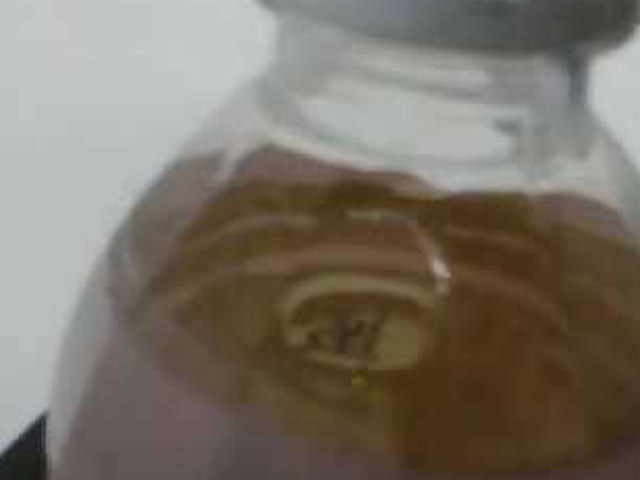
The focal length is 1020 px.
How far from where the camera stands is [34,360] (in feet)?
1.029

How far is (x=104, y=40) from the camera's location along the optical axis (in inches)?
20.23

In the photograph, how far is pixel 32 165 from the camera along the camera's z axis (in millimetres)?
407

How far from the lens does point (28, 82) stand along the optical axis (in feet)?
1.543

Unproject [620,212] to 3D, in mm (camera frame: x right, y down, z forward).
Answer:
(117, -11, 396)

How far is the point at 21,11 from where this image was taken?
21.26 inches

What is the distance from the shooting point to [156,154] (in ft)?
1.382

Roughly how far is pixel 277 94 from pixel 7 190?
13.1cm

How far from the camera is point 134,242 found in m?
0.362

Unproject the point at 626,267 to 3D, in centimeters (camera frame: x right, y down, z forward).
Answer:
(11.0, 1.0, 36.6)

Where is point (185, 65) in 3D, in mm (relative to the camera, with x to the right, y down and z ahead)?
(-65, -85, 497)

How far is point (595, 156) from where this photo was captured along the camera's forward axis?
1.417ft

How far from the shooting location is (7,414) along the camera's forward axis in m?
0.294
